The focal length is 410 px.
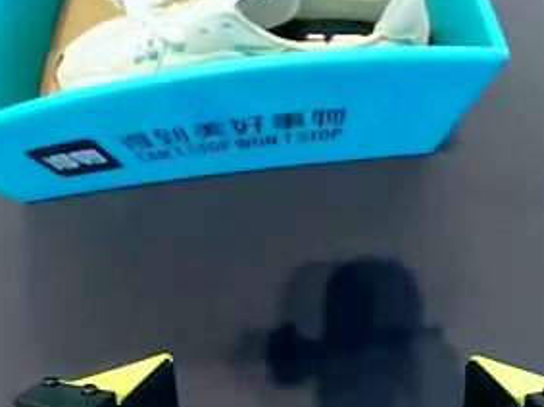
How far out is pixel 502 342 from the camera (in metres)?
0.267

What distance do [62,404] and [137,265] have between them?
242mm

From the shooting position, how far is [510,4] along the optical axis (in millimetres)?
345

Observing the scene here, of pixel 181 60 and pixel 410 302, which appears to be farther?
pixel 410 302

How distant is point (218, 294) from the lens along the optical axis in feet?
0.967

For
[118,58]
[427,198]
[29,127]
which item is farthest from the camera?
[427,198]

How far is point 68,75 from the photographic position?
0.937ft

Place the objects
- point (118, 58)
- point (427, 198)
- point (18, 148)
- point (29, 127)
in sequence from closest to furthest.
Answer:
point (29, 127) → point (18, 148) → point (118, 58) → point (427, 198)

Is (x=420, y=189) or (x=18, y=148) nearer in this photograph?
(x=18, y=148)

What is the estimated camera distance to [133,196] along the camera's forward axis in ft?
1.047

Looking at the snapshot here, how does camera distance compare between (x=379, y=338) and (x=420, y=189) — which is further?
(x=420, y=189)

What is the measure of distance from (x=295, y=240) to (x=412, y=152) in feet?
0.378

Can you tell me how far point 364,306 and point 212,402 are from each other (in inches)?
5.34

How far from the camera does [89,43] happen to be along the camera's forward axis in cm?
28.3

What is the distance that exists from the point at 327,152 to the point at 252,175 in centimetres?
6.2

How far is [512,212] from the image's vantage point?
292 mm

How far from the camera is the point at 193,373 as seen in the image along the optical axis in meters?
0.281

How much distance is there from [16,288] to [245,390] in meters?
0.224

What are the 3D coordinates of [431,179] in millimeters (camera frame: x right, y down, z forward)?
(126, -20, 304)

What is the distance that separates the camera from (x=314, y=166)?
31.3 centimetres

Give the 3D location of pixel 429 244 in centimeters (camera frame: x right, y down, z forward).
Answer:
(12.0, 3.1, 29.1)

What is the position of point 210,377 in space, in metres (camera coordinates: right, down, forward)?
(-0.048, 0.128, 0.280)

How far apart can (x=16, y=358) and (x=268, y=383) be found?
231 mm
